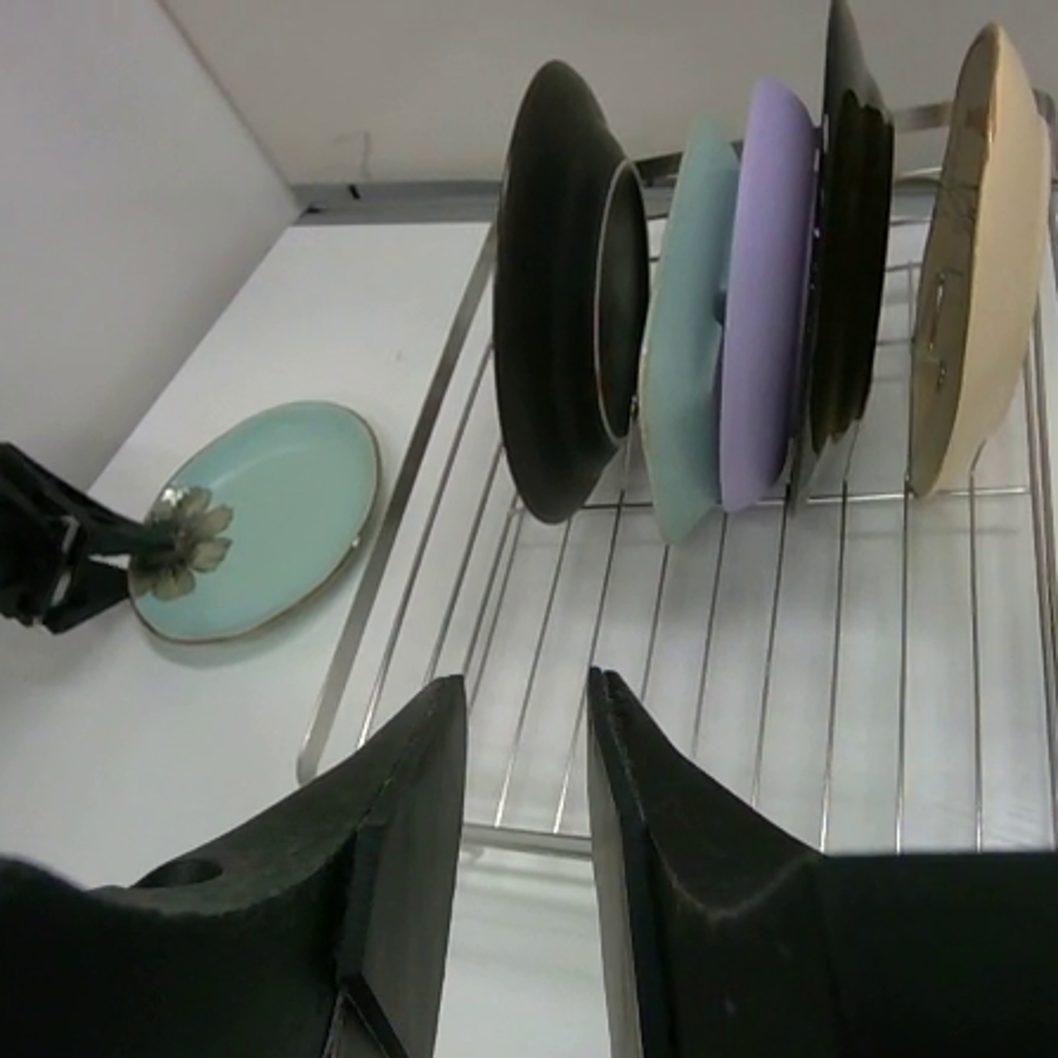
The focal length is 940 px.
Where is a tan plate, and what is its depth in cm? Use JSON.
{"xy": [983, 261], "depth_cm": 32.5}
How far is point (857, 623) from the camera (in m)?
0.452
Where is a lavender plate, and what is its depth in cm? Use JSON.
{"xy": [777, 183], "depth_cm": 36.0}
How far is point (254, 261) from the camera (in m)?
0.900
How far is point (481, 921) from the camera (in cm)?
43.7
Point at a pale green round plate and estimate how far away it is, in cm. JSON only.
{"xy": [266, 510], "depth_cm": 65.3}
